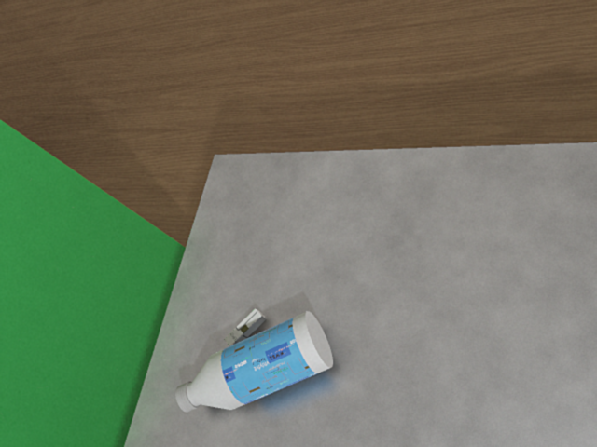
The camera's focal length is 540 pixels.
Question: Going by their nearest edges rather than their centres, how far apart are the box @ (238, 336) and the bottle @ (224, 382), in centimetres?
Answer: ~1.3 centimetres

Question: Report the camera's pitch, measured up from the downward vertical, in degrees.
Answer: ~35°

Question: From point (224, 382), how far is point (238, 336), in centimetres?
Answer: ~7.6 centimetres

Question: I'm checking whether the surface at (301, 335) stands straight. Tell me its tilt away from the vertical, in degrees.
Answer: ~88°

